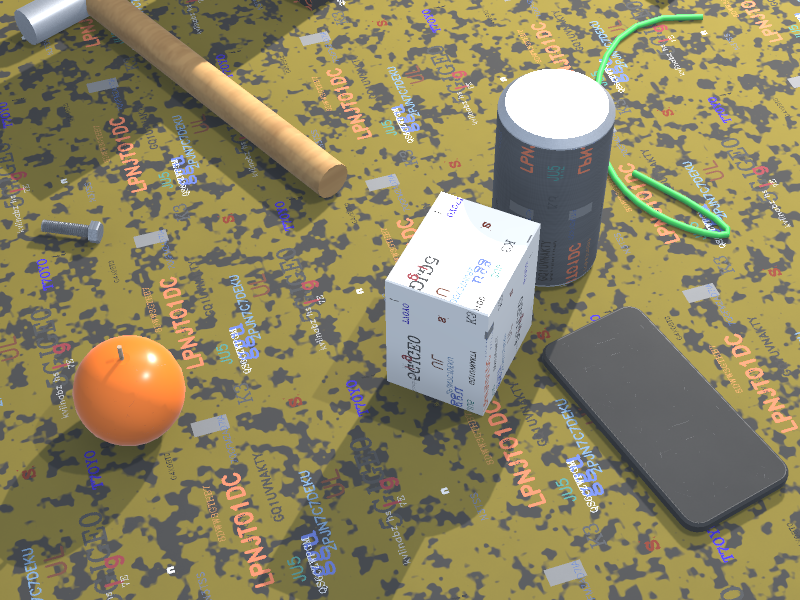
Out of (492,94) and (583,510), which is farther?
(492,94)

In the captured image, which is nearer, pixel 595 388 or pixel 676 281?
pixel 595 388

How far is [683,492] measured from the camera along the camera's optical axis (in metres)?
0.82

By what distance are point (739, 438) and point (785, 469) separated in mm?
30

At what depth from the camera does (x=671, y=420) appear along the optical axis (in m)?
0.85

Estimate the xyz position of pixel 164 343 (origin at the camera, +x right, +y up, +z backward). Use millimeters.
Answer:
(-139, -26, -896)

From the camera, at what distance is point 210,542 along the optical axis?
2.648 feet

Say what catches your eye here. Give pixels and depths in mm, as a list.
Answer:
- box (460,302): 799 mm
- phone (665,418): 848 mm

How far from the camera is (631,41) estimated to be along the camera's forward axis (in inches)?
42.24

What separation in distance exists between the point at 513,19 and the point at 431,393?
344 mm

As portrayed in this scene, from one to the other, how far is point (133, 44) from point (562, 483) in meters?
0.45

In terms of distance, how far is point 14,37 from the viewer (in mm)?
1080

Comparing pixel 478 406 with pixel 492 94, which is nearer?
pixel 478 406

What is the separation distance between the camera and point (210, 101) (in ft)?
3.31

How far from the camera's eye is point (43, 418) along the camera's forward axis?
2.825 feet

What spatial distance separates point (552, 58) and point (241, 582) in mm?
456

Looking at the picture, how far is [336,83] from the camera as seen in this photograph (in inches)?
41.16

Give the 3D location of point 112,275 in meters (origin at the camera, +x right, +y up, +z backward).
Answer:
(-0.176, 0.015, -0.931)
